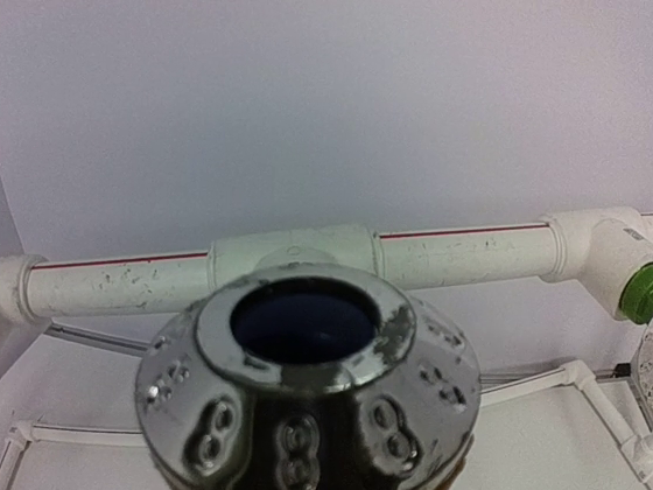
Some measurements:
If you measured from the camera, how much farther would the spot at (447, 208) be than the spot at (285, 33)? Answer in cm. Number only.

7.8

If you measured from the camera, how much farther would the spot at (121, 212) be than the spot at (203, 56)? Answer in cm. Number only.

12.5

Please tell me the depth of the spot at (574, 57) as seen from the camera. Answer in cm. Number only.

37.7

